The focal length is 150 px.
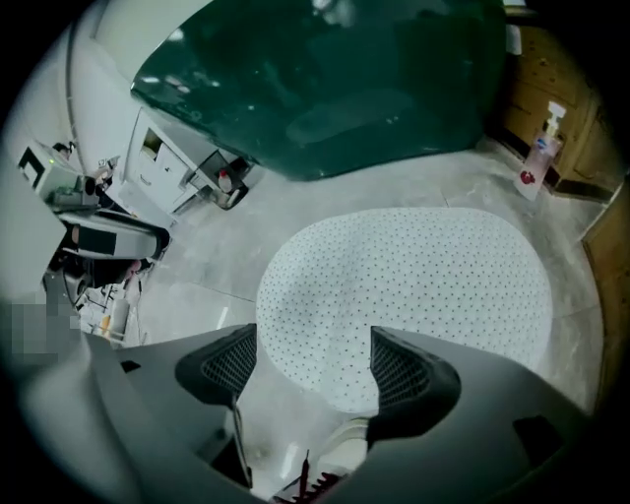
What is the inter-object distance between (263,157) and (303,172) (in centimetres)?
14.0

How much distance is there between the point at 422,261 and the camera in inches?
8.99

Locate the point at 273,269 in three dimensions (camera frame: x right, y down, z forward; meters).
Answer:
(-0.099, 0.038, 0.365)

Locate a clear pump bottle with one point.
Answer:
(539, 148)

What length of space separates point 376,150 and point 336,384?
1.808 feet

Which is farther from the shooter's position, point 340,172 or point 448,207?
point 340,172

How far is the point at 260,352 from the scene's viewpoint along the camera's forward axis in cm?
27.1

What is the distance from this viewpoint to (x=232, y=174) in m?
0.649

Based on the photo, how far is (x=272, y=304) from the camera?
31.4 centimetres

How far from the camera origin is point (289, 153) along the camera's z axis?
15.19 inches

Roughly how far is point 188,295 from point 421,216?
31.97 inches

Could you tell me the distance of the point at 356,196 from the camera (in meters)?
0.379

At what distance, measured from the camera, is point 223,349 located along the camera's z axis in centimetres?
5.5

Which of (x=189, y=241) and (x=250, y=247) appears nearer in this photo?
(x=250, y=247)

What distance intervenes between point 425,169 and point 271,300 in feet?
1.765

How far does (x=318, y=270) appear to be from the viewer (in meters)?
0.309

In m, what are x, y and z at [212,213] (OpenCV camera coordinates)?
(-0.649, -0.266, 0.837)

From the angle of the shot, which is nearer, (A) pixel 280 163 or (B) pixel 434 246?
(B) pixel 434 246

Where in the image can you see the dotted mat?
[413, 295]
